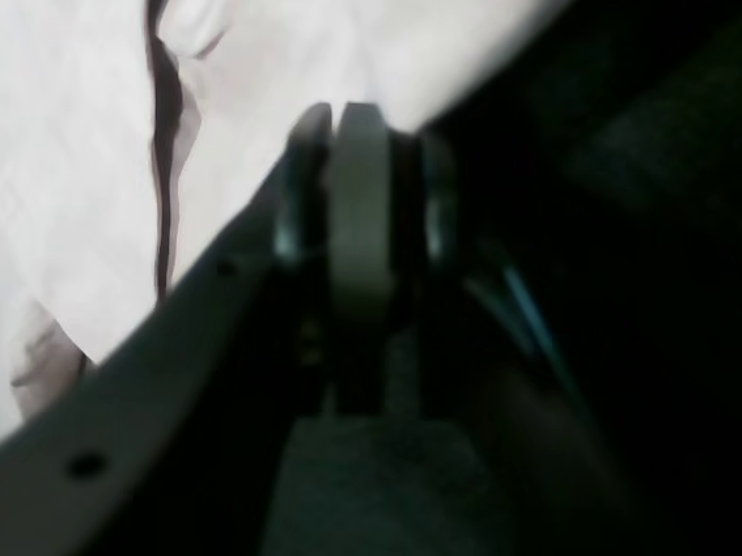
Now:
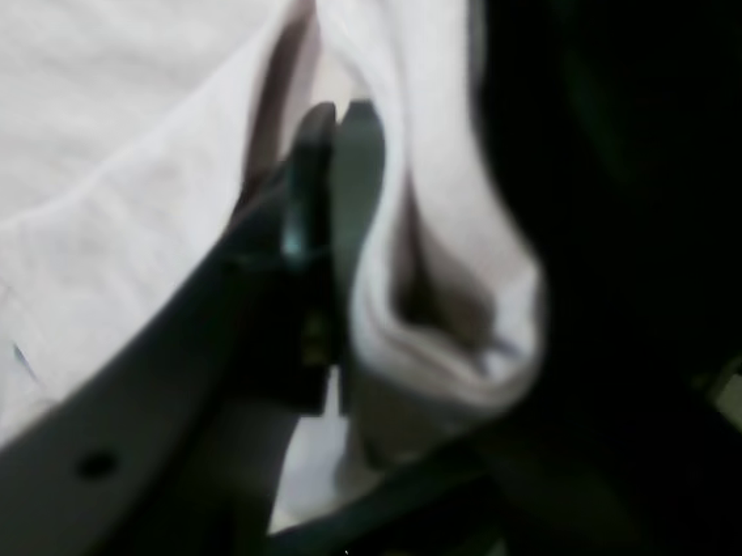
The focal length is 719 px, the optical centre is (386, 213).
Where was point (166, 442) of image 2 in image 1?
on the gripper
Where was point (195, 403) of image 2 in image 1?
on the gripper
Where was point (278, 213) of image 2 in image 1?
on the gripper
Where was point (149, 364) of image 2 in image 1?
on the gripper
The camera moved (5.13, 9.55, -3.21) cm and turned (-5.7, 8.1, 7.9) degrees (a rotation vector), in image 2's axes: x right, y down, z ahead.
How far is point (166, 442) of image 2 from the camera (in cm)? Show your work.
In image 1: it moves with the camera, so can't triangulate
Depth ≈ 5.9 cm
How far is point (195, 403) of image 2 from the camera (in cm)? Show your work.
In image 1: it moves with the camera, so can't triangulate
Depth ≈ 6.4 cm
